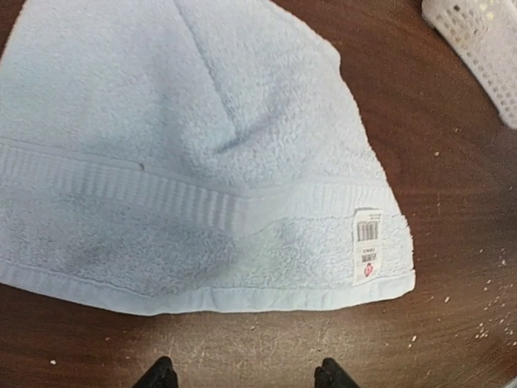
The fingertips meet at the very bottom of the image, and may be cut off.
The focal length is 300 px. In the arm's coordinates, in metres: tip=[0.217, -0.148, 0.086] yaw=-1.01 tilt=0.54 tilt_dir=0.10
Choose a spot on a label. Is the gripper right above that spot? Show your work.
Label: at (367, 223)
Spot straight below the gripper: (212, 316)
Offset right in the image ≈ 0.098 m
Offset up in the image ≈ 0.056 m
Image right, in the arm's axes = (cos(yaw), sin(yaw)) = (cos(-1.01), sin(-1.01)) = (0.532, -0.847)
Image up, in the arm's axes = (-sin(yaw), cos(yaw)) = (0.847, 0.532)
Move = offset right × image right + offset up × image up = 0.098 × (0.532, -0.847) + 0.056 × (0.847, 0.532) = (0.100, -0.053) m
Goal = tip + move = (0.217, -0.148) + (0.100, -0.053) = (0.317, -0.201) m
Length of the move = √(0.100² + (-0.053)²) = 0.113 m
Lined up (within 0.02 m)? 0.113 ≥ 0.02, so no
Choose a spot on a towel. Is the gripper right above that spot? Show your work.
Towel: at (179, 163)
Spot straight below the gripper: (212, 316)
Offset right in the image ≈ -0.022 m
Offset up in the image ≈ 0.082 m
Image right, in the arm's axes = (cos(yaw), sin(yaw)) = (cos(-1.01), sin(-1.01)) = (0.532, -0.847)
Image up, in the arm's axes = (-sin(yaw), cos(yaw)) = (0.847, 0.532)
Move = offset right × image right + offset up × image up = -0.022 × (0.532, -0.847) + 0.082 × (0.847, 0.532) = (0.058, 0.062) m
Goal = tip + move = (0.217, -0.148) + (0.058, 0.062) = (0.275, -0.086) m
Length of the move = √(0.058² + 0.062²) = 0.085 m
Lined up (within 0.02 m)? 0.085 ≥ 0.02, so no
